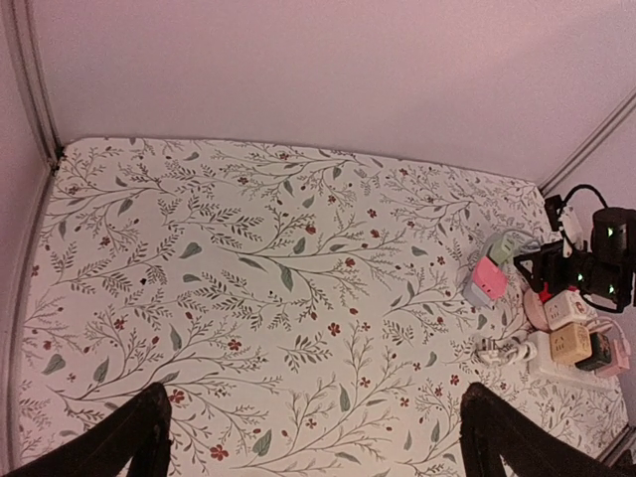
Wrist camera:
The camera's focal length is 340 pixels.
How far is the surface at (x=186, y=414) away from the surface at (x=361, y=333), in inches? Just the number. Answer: 9.5
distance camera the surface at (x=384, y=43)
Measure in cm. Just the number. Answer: 43.1
